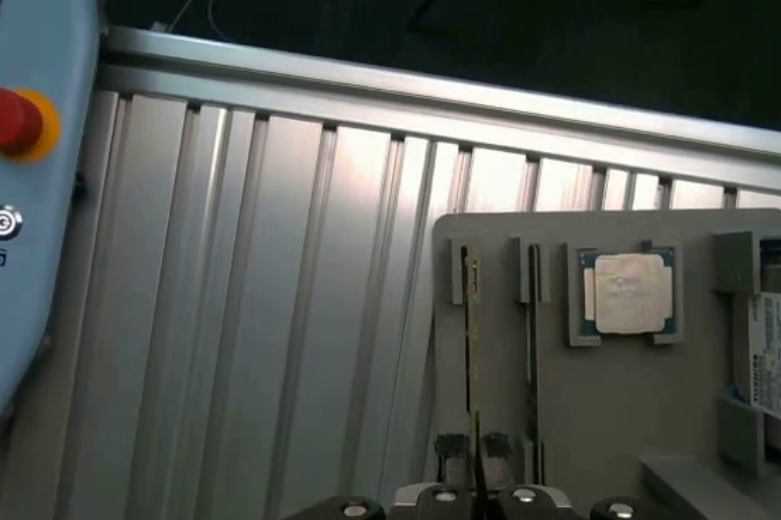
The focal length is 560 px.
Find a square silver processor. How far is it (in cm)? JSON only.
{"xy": [628, 286], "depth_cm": 30.4}
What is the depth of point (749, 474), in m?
0.32
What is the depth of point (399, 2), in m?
1.16
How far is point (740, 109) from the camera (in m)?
1.17
